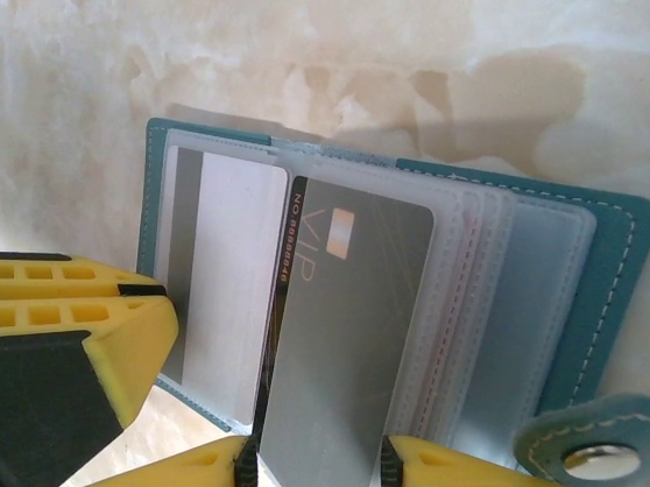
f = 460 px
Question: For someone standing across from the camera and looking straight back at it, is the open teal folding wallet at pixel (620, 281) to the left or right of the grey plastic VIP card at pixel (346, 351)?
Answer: left

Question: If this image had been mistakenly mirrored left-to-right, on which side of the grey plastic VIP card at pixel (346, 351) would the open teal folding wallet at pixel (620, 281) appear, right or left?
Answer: left

